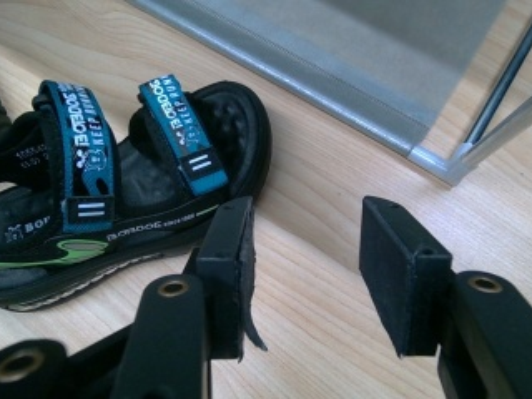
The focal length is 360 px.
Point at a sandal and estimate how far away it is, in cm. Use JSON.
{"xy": [108, 205], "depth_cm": 15.7}
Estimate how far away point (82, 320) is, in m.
0.211
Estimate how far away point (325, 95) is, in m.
0.246
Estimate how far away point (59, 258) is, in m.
0.175
